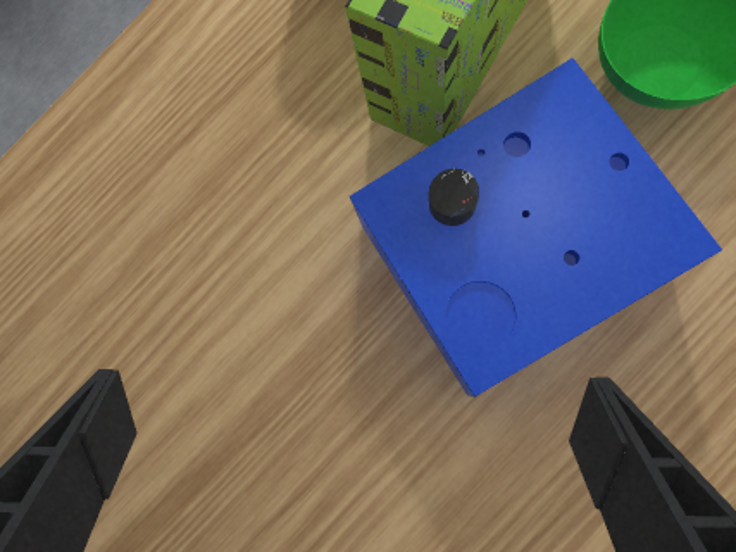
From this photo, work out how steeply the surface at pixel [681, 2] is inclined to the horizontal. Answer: 52 degrees
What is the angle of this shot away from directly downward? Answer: 13 degrees
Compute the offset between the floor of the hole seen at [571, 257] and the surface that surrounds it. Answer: 1 cm
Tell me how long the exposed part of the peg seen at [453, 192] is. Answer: 2 cm
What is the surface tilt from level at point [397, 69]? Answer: 90 degrees
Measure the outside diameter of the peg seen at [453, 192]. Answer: 3 cm
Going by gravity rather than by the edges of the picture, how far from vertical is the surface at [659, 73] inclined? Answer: 90 degrees
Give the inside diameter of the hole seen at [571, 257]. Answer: 1 cm
